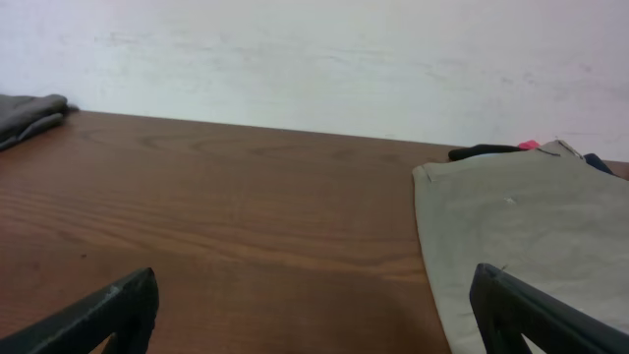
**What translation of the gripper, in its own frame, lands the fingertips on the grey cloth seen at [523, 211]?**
23.7 centimeters to the right, 11.4 centimeters down, 23.8 centimeters forward

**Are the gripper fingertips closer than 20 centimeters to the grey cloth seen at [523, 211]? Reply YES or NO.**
NO

